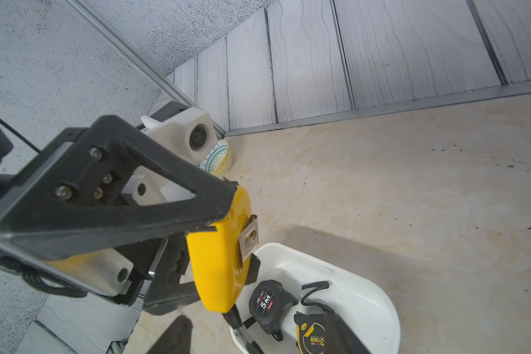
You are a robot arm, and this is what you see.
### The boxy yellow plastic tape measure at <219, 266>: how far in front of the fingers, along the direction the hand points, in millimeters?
14

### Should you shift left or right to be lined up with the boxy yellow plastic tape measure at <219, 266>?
left

